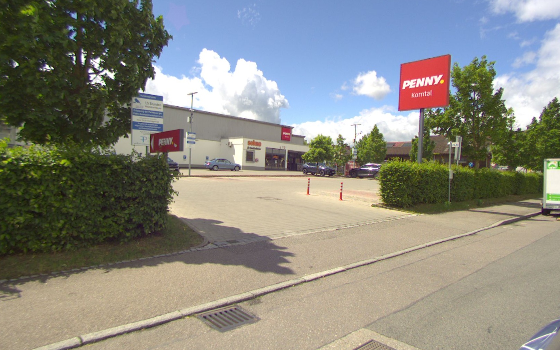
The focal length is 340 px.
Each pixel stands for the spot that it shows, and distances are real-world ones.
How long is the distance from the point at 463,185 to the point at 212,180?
14.0m

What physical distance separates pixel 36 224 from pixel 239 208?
19.8ft

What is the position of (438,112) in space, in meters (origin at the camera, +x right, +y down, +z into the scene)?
(9.17, -3.49, 20.76)

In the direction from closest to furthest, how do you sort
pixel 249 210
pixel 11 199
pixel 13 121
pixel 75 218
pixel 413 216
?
pixel 11 199 → pixel 75 218 → pixel 13 121 → pixel 249 210 → pixel 413 216

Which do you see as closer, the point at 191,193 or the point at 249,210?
the point at 249,210

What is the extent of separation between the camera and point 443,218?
11597mm

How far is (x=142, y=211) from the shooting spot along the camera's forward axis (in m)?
6.20

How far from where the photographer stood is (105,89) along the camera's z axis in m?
7.06

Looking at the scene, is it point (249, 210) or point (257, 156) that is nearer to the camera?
point (249, 210)

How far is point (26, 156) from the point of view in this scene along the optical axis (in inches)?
193

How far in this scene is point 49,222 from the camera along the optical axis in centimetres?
513

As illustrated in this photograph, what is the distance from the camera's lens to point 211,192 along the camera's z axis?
44.6ft

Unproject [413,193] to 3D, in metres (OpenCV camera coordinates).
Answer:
(5.21, 0.70, 13.96)

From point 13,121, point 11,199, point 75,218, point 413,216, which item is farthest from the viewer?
point 413,216

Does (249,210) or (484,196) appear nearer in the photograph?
(249,210)

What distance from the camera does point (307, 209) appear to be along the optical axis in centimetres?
1140

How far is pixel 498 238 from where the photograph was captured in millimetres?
9033

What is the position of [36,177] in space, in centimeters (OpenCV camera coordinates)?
(-364, 4, 492)

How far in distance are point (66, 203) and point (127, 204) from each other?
3.33 feet

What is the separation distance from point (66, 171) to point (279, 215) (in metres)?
5.86

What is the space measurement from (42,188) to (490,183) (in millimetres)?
21324

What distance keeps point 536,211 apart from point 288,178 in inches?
622

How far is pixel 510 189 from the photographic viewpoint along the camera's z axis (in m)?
23.4
